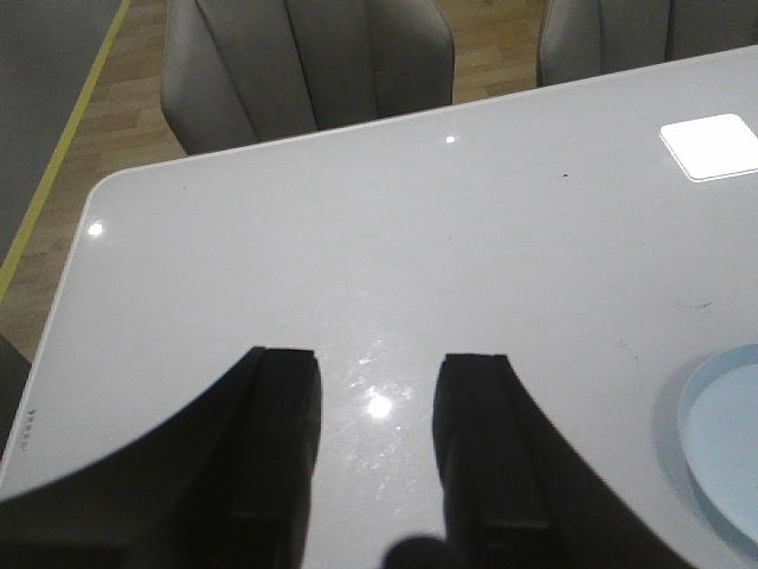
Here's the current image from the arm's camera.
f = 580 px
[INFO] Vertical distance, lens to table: 48.9 cm
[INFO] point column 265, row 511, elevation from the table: 41.3 cm
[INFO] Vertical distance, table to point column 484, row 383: 39.4 cm
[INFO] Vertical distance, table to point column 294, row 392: 40.1 cm
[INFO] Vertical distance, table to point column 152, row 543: 42.8 cm
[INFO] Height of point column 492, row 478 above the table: 40.8 cm
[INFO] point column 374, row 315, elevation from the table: 0.0 cm
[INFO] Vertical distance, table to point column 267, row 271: 0.0 cm
